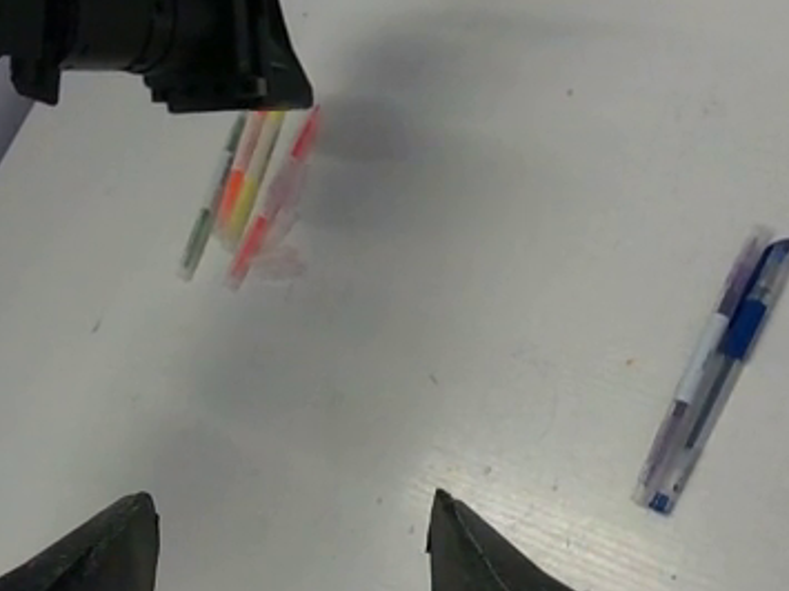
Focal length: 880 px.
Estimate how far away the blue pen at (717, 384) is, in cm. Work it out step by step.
Real size ≈ 15.0 cm
Opposite edges: (657, 511), (786, 240)
Size in the image = sqrt((786 - 657)^2 + (511 - 240)^2) = 300 px
Depth = focal length * real size / size in the image = 880 * 15.0 / 300 = 44.0 cm
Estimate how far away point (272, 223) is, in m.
0.602
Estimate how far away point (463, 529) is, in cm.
12.0
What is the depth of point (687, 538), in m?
0.409
